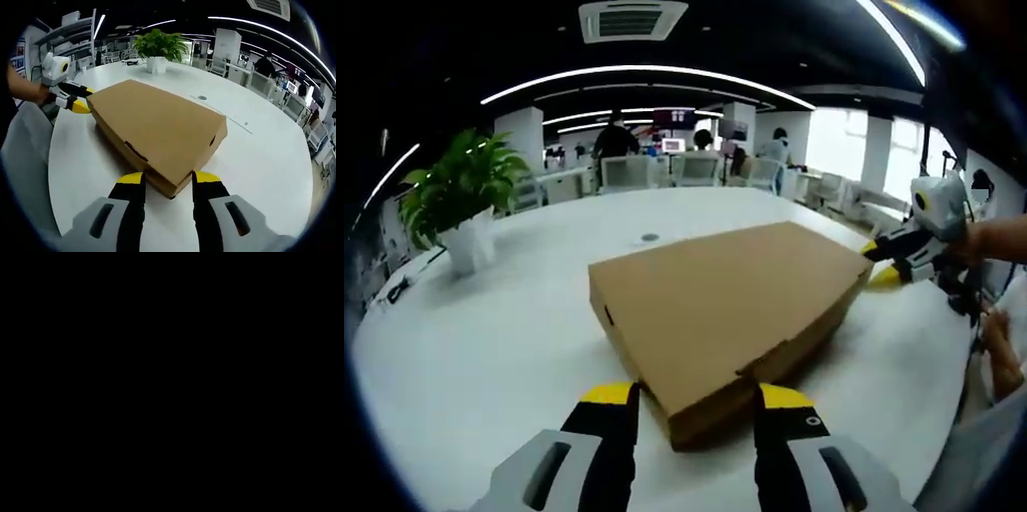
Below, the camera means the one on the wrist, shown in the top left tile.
Pixel [141, 75] is how far from the camera?
=> 0.688 m
The shoe box at pixel [158, 126] is how far from the camera?
=> 0.151 m
Pixel [118, 57] is how far from the camera?
=> 4.383 m
Pixel [149, 69] is how far from the camera?
=> 0.717 m
Pixel [207, 53] is how far from the camera?
=> 4.625 m
Pixel [231, 148] is how far from the camera?
=> 0.244 m
How far do you reckon the shoe box at pixel [158, 126] is from pixel [231, 148]?
=> 0.206 m
